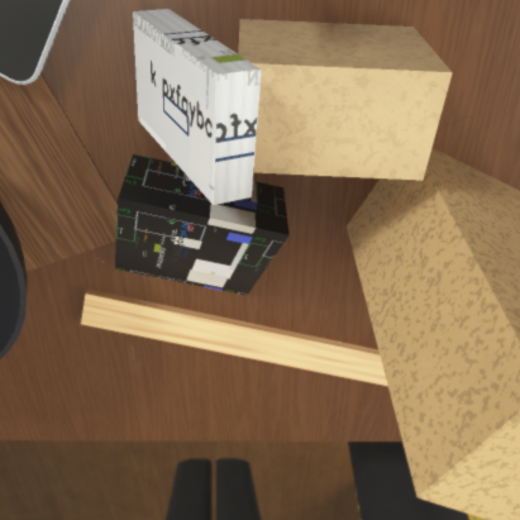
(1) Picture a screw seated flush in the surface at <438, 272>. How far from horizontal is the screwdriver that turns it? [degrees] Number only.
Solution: 0
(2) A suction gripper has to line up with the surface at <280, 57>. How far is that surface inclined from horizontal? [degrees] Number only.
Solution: 90
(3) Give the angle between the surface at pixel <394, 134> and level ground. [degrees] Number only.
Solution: 0
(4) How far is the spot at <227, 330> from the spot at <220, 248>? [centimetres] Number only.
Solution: 8.3
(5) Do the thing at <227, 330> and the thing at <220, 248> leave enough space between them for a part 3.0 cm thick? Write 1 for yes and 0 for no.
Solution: 0
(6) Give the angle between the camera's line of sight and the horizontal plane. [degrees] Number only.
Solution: 54
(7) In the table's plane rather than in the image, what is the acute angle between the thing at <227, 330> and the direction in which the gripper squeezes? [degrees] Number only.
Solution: 15
